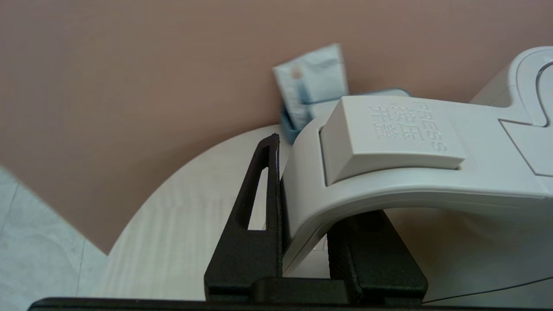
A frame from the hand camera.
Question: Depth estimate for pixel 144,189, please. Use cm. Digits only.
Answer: 55.6

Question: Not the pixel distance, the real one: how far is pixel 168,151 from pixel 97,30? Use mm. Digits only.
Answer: 221

